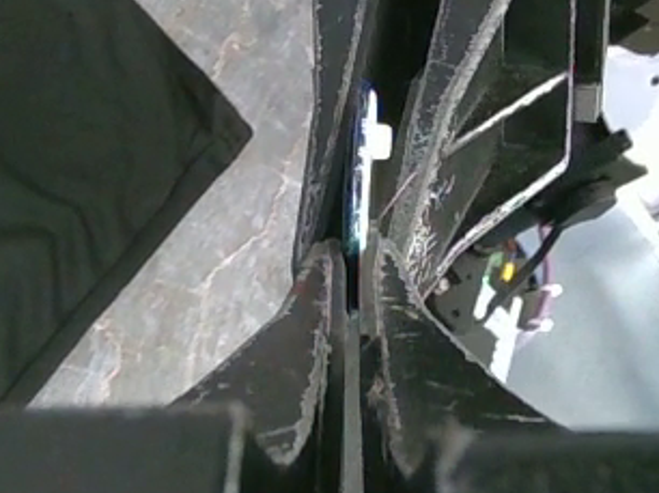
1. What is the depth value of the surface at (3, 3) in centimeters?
41.2 cm
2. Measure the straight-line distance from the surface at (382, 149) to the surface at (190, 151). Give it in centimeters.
30.3 cm
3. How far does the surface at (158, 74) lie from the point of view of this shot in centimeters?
46.3 cm
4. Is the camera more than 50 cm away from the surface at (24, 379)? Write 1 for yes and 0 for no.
0
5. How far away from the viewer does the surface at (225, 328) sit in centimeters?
43.5 cm
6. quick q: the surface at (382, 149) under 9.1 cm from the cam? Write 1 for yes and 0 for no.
0
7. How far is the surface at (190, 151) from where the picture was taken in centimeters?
45.7 cm
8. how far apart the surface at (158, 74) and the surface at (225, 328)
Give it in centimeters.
14.5 cm
